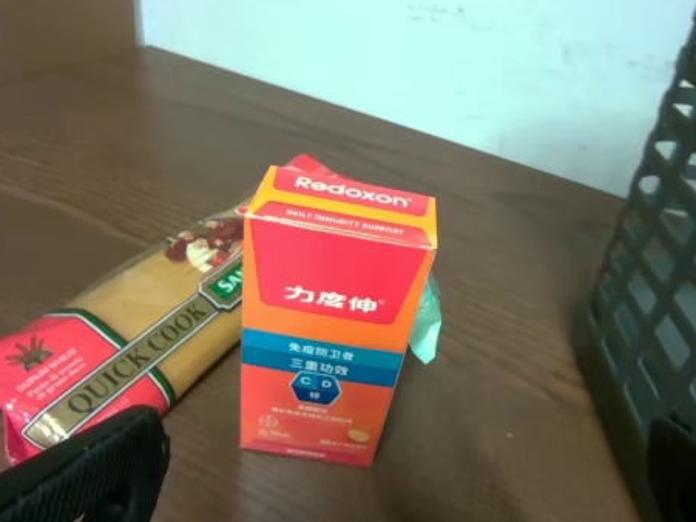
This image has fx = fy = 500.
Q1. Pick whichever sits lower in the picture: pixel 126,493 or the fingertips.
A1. Pixel 126,493.

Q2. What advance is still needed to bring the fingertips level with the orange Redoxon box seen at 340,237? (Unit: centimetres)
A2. About 9.0 cm.

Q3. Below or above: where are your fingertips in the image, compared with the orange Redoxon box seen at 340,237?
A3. Below.

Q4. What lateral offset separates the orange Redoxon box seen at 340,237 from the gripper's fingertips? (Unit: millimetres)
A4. 23 mm left.

